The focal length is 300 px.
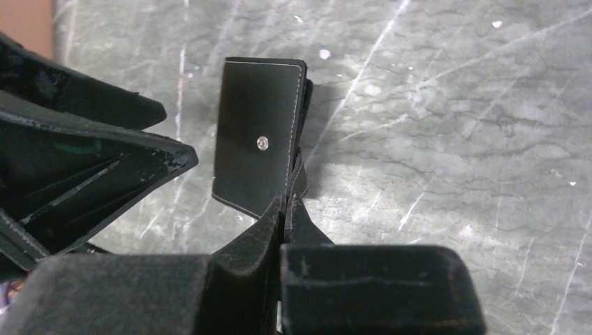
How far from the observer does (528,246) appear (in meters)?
0.176

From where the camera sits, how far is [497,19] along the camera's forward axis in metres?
0.162

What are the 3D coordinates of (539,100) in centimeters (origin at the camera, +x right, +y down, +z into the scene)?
(12.9, -3.6, 16.2)

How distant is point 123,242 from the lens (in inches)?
12.09

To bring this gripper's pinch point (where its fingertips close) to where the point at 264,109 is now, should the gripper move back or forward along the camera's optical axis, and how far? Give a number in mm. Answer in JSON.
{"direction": "forward", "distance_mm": 39}

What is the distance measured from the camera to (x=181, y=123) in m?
0.252

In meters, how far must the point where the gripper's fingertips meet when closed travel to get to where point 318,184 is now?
0.071

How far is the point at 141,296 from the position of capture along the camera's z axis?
0.031 m

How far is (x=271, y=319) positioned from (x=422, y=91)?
0.158 meters

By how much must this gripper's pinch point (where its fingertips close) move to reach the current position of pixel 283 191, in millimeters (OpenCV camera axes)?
(-5, -3, 38)

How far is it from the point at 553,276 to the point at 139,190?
0.776 ft

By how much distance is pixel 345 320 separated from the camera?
0.030 meters

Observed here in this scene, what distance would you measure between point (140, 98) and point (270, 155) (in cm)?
9.7

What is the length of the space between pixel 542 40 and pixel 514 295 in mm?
147

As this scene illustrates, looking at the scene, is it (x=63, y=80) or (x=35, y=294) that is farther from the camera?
(x=63, y=80)

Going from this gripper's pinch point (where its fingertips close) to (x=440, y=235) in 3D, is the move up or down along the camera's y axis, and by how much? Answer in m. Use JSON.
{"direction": "down", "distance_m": 0.026}

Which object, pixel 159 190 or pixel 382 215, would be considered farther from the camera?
pixel 159 190

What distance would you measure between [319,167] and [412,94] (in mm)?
77

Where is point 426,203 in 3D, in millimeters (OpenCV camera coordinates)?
(80, 24, 192)

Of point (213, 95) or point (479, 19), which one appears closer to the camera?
point (479, 19)

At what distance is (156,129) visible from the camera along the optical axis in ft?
0.866

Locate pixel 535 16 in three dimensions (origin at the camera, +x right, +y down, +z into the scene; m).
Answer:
(0.122, -0.078, 0.156)

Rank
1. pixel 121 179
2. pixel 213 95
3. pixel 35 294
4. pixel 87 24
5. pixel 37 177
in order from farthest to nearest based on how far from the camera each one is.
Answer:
pixel 87 24 → pixel 213 95 → pixel 121 179 → pixel 37 177 → pixel 35 294

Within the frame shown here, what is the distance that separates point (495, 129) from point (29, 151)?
0.739 ft

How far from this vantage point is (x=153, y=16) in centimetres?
24.4

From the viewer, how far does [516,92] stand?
16.5 centimetres

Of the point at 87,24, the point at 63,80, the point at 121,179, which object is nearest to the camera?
the point at 121,179
